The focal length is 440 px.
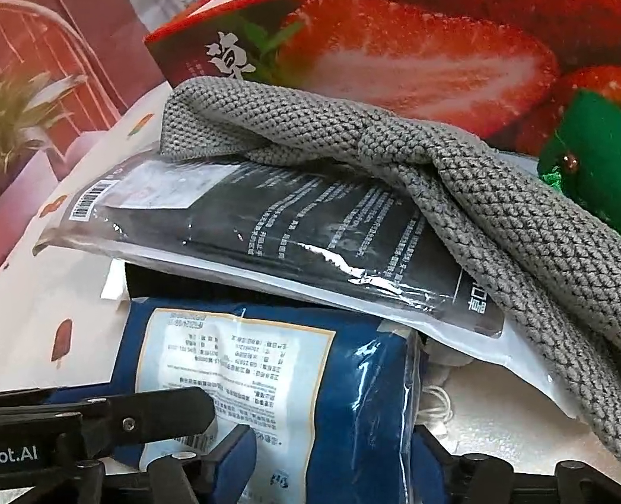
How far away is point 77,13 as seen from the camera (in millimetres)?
490

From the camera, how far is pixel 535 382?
0.122m

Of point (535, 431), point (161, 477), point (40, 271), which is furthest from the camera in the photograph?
point (40, 271)

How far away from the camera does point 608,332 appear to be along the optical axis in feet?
0.363

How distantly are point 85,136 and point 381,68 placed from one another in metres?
0.473

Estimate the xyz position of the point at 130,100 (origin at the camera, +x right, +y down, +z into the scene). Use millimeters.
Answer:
(-267, -236, 603)

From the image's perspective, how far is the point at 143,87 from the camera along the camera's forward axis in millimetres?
617

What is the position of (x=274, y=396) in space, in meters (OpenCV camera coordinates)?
(-0.013, 0.049, 0.147)

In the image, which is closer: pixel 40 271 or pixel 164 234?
pixel 164 234

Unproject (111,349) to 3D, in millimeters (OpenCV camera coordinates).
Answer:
(-129, 58, 261)

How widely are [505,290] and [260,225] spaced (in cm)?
9.8

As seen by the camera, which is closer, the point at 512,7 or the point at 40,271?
the point at 512,7

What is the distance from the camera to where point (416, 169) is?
156mm

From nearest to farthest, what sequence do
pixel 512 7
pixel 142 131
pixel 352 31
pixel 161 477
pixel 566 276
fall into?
pixel 161 477
pixel 566 276
pixel 512 7
pixel 352 31
pixel 142 131

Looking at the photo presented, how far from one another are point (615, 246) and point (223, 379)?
14.4 cm

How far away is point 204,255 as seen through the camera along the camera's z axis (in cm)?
18.2

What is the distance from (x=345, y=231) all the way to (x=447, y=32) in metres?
0.119

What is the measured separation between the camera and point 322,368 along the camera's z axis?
0.143 meters

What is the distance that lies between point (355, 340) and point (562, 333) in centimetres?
6.8

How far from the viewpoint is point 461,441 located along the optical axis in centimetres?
14.9

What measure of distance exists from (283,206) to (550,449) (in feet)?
0.469

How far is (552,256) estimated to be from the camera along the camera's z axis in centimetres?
12.0
